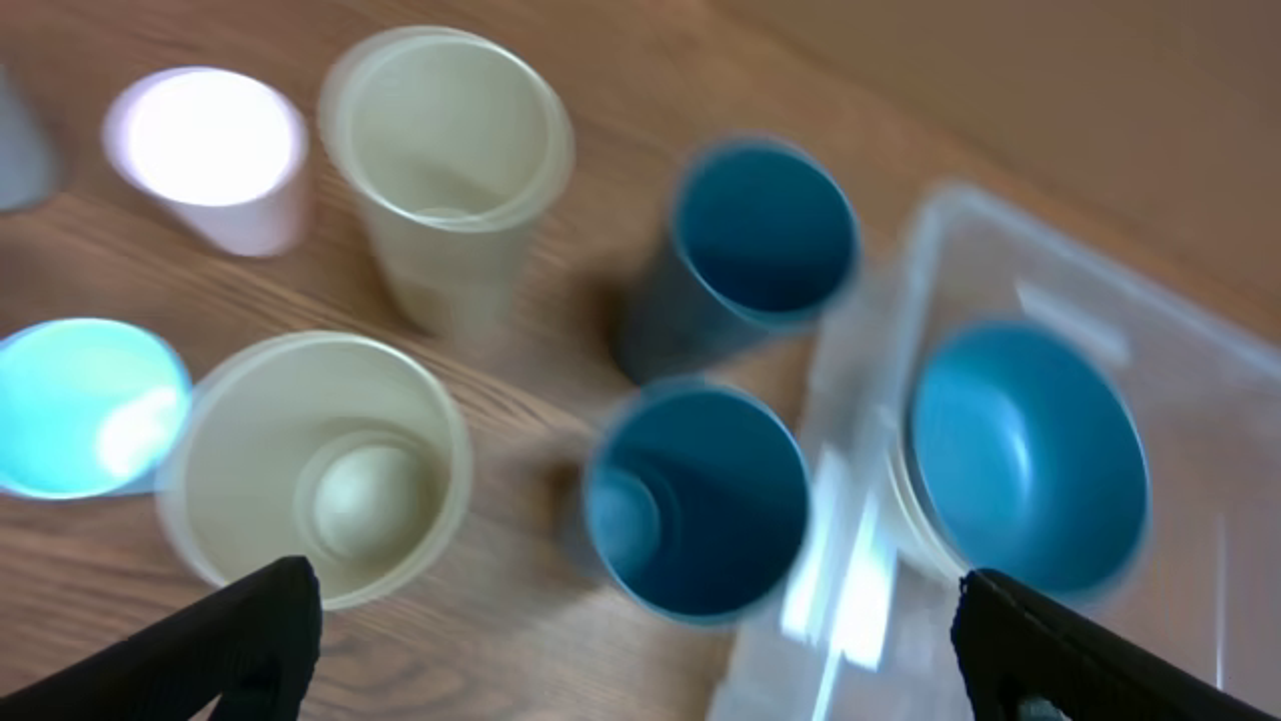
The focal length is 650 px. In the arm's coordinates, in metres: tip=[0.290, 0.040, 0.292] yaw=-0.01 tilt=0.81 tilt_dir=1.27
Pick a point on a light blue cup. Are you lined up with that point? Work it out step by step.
Light blue cup: at (71, 403)
Spot straight below the gripper: (492, 575)
Gap right in the picture ≈ -0.207 m
Gap up in the picture ≈ 0.077 m
Picture right, in the arm's axes = (cos(yaw), sin(yaw)) = (cos(-0.01), sin(-0.01)) = (1.000, -0.010)
Picture up, in the arm's axes = (-sin(yaw), cos(yaw)) = (0.010, 1.000)
Move = gap right * picture right + gap up * picture up = -0.207 * (1.000, -0.010) + 0.077 * (0.010, 1.000) = (-0.206, 0.079) m
Target = tip + move = (0.290, 0.040) + (-0.206, 0.079) = (0.084, 0.119) m
Length of the move = sqrt((-0.206)^2 + 0.079^2) = 0.221 m
Lined up (within 0.02 m)? 0.221 >= 0.02, so no
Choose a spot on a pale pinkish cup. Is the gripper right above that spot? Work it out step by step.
Pale pinkish cup: at (203, 141)
Spot straight below the gripper: (492, 575)
Gap right in the picture ≈ -0.166 m
Gap up in the picture ≈ 0.210 m
Picture right, in the arm's axes = (cos(yaw), sin(yaw)) = (cos(-0.01), sin(-0.01)) = (1.000, -0.010)
Picture up, in the arm's axes = (-sin(yaw), cos(yaw)) = (0.010, 1.000)
Move = gap right * picture right + gap up * picture up = -0.166 * (1.000, -0.010) + 0.210 * (0.010, 1.000) = (-0.164, 0.212) m
Target = tip + move = (0.290, 0.040) + (-0.164, 0.212) = (0.126, 0.252) m
Length of the move = sqrt((-0.164)^2 + 0.212^2) = 0.268 m
Lined up (within 0.02 m)? 0.268 >= 0.02, so no
